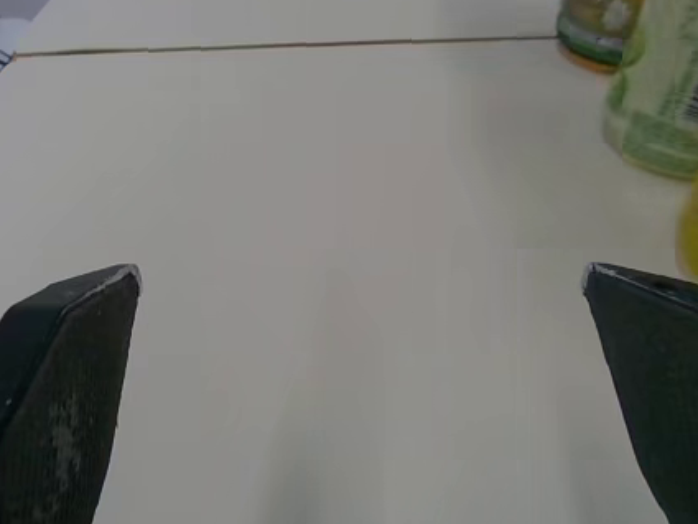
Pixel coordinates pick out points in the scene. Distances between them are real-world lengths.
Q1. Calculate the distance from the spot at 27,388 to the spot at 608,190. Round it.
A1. 25 cm

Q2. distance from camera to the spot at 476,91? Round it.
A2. 32 cm

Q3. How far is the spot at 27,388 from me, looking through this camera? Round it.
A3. 6 cm

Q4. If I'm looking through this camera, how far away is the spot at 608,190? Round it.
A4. 27 cm

